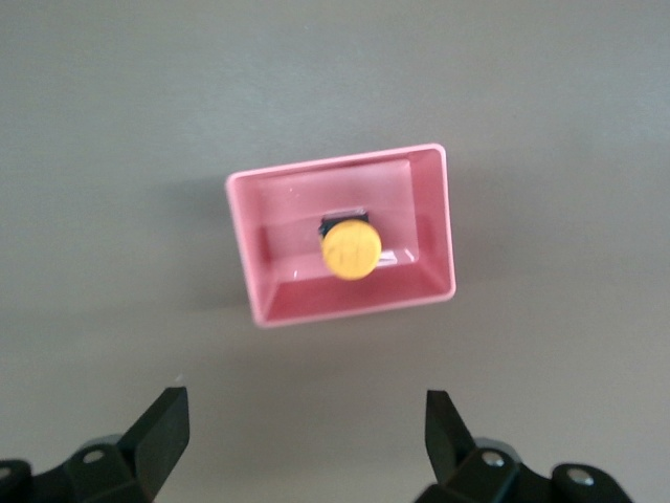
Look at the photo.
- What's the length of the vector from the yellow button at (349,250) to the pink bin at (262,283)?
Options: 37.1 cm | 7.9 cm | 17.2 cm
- 7.9 cm
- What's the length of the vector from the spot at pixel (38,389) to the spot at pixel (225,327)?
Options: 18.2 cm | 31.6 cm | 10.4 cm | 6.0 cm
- 18.2 cm
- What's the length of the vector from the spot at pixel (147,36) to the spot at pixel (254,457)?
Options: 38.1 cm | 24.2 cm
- 38.1 cm
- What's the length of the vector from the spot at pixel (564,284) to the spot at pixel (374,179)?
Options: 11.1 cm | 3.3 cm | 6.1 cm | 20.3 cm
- 20.3 cm
